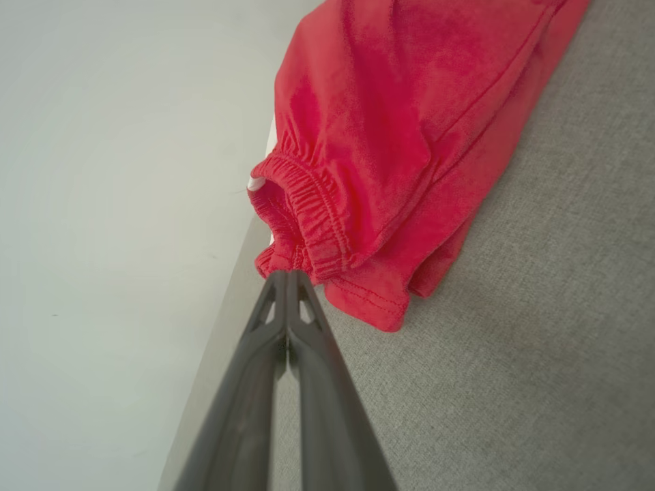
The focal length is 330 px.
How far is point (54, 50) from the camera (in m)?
0.411
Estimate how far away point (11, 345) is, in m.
0.564
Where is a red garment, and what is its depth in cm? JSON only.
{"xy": [413, 76], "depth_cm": 17.1}
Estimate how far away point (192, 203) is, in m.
0.549
